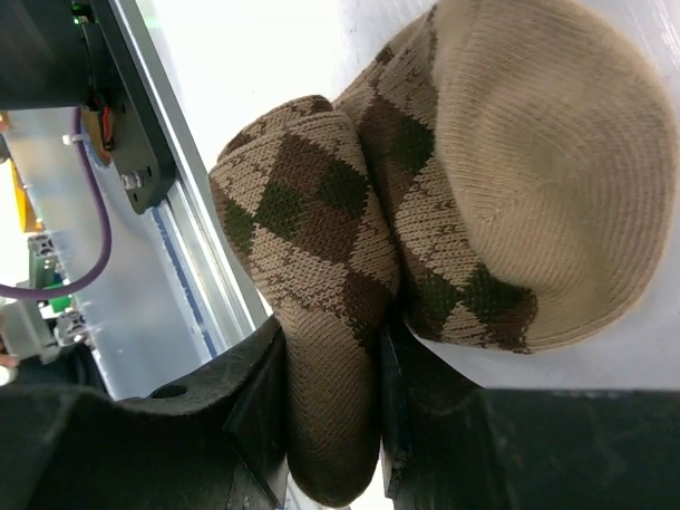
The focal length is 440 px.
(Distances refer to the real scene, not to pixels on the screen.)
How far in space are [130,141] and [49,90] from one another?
4.8 cm

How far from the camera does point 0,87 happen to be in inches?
9.20

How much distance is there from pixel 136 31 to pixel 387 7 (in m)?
0.181

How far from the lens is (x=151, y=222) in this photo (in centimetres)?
29.9

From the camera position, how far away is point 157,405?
4.2cm

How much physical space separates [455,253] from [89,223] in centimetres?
43.6

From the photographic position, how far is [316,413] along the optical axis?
0.339ft

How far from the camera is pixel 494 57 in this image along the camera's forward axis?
0.243 ft

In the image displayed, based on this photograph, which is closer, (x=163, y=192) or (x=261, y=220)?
(x=261, y=220)

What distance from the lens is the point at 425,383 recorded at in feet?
0.254

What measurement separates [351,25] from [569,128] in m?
0.085

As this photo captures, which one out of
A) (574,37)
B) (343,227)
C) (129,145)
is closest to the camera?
(574,37)

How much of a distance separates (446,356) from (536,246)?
70 mm

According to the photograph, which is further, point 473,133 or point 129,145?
point 129,145

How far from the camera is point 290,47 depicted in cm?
15.3

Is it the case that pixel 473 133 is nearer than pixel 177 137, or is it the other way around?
pixel 473 133

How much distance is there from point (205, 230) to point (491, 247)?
19.3 centimetres

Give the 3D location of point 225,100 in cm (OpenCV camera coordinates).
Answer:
(-5.0, -6.8, 19.4)

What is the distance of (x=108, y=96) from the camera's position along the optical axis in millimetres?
272

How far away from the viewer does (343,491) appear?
0.108 meters

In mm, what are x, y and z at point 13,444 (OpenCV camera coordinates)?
(-24, 14, 33)

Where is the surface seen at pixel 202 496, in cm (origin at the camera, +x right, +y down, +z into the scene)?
(-1.8, 3.2, 5.8)

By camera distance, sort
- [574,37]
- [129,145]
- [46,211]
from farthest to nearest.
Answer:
1. [46,211]
2. [129,145]
3. [574,37]
